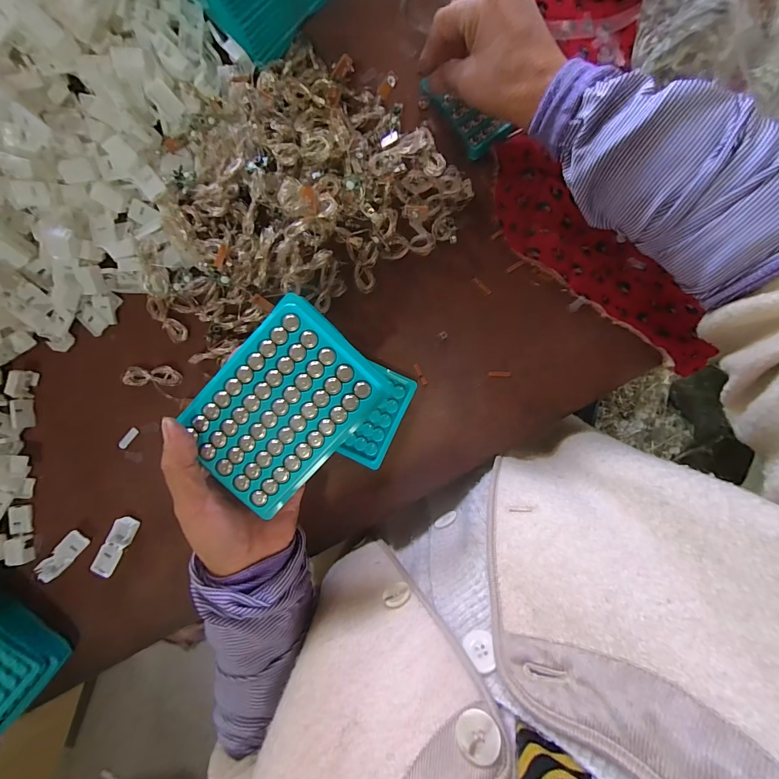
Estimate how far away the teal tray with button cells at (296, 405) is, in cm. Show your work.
Edge pixels: (343, 336), (213, 478)
Real span: about 12.8 cm
Apparent span = sqrt((343 - 213)^2 + (478 - 336)^2) = 193 px
Focal length: about 360 px
Distance from the camera = focal length * real span / apparent span = 360 * 12.8 / 193 = 23.9 cm
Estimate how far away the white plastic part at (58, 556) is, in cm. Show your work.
Edge pixels: (83, 534), (38, 581)
Real span: about 6.3 cm
Apparent span = sqrt((83 - 38)^2 + (581 - 534)^2) = 65 px
Distance from the camera = focal length * real span / apparent span = 360 * 6.3 / 65 = 34.9 cm
